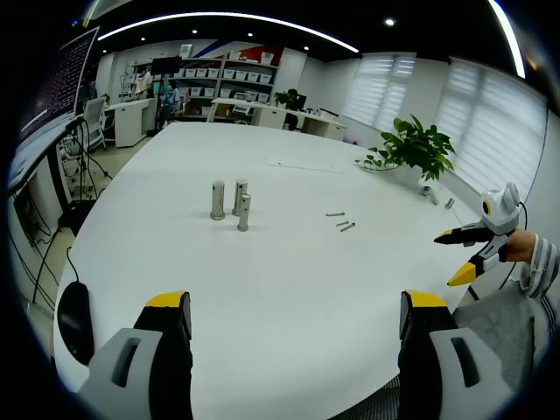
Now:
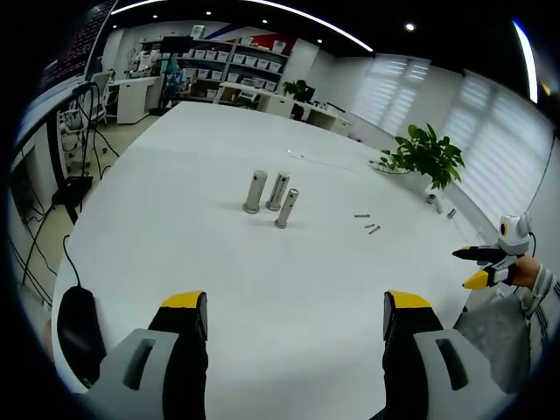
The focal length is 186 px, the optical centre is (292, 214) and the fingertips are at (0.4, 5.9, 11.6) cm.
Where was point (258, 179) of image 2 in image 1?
[216, 189]
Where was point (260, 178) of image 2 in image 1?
[217, 187]
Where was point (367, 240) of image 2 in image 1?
[339, 238]
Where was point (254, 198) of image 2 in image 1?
[217, 206]
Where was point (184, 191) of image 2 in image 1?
[164, 204]
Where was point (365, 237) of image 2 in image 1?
[336, 235]
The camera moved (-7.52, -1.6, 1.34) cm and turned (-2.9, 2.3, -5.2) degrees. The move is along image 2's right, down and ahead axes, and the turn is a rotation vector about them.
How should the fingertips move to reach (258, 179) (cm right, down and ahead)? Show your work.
Same point in image 1: (216, 189)
Lens distortion: too large to triangulate
Depth ≈ 25.1 cm
Right of the camera = (x - centre x) · depth / focal length = (258 - 292) · 25.1 / 186 = -4.6 cm
Down from the camera = (y - centre y) · depth / focal length = (179 - 214) · 25.1 / 186 = -4.7 cm
From the fingertips = (right, down, depth) - fingertips = (-4.6, -4.7, 25.1) - (0.4, 5.9, 11.6) = (-5.0, -10.6, 13.5) cm
Between the fingers? no
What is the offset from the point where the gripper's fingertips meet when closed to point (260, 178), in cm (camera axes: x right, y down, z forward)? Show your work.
Same point in image 1: (217, 187)
Lens distortion: too large to triangulate
Depth ≈ 25.1 cm
Right of the camera ≈ -4.5 cm
Down from the camera ≈ -5.0 cm
From the fingertips = (right, down, depth) - fingertips = (-4.5, -5.0, 25.1) - (0.4, 5.9, 11.6) = (-4.9, -10.9, 13.5) cm
Between the fingers? no
